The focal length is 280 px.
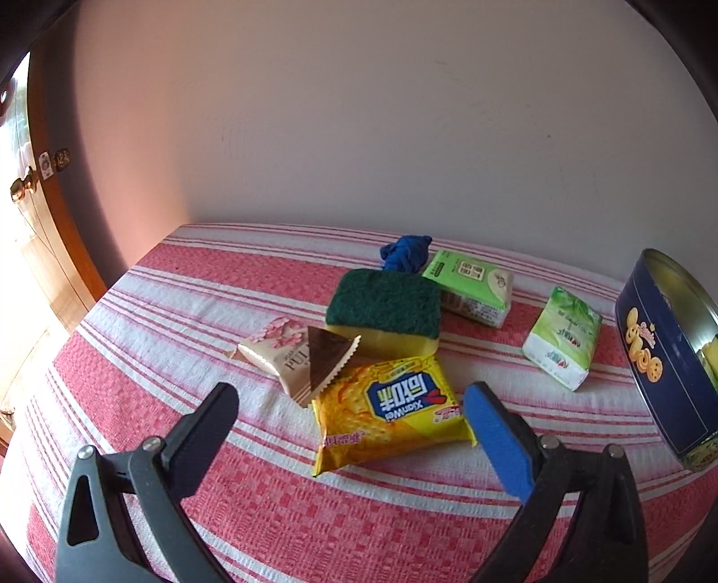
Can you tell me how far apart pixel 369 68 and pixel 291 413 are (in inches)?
11.57

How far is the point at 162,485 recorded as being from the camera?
0.046 meters

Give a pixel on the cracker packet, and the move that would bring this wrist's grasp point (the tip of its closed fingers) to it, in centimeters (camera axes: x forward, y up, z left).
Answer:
(387,406), offset (-0.3, -1.4, -1.8)

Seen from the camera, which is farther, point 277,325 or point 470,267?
point 470,267

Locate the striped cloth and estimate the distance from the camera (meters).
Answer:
[179, 314], 0.209 meters

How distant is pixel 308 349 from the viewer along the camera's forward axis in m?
0.147

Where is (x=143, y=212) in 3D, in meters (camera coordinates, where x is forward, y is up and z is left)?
(0.388, 0.176, 0.393)

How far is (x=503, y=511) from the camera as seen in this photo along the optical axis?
0.311 feet

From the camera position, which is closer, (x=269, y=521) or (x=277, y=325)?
(x=269, y=521)

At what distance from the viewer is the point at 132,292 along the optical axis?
0.779ft

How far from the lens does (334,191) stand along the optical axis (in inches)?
11.51

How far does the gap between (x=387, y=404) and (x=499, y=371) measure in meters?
0.085

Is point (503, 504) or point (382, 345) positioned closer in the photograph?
point (503, 504)

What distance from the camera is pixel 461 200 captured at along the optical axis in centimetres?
25.9

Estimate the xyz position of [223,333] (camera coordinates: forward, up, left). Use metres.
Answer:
(0.192, -0.021, 0.097)

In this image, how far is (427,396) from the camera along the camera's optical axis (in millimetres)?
129

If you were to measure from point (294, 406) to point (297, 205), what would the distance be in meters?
0.247

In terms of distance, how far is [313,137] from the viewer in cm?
25.3

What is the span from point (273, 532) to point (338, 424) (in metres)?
0.067
